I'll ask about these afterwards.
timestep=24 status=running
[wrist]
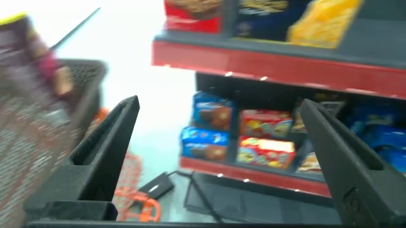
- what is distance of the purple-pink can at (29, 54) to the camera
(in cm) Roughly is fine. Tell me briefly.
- Around 29 centimetres.
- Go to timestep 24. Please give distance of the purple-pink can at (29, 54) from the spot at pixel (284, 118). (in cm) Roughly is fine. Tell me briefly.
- That's roughly 61 centimetres.
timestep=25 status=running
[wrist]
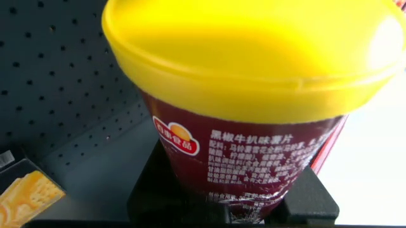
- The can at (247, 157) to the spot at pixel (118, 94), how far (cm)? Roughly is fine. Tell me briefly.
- It comes to 34 centimetres.
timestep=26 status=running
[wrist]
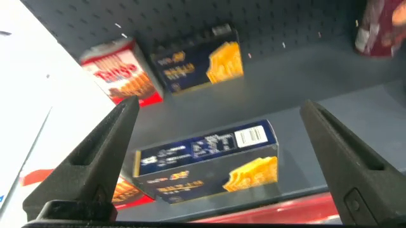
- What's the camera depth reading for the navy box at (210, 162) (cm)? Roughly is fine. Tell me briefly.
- Estimated at 22 centimetres.
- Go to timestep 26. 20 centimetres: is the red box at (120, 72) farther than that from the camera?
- Yep
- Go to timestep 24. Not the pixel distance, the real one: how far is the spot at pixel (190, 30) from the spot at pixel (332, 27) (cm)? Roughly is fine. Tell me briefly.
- Around 21 centimetres.
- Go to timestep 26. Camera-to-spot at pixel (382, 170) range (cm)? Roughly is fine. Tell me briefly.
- 8 centimetres, roughly.
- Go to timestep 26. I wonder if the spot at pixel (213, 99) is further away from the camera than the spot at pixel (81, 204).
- Yep
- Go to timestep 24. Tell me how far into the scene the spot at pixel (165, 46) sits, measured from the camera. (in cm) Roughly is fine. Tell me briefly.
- 35 centimetres, roughly.
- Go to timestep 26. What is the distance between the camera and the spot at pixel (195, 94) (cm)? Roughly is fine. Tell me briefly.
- Estimated at 44 centimetres.
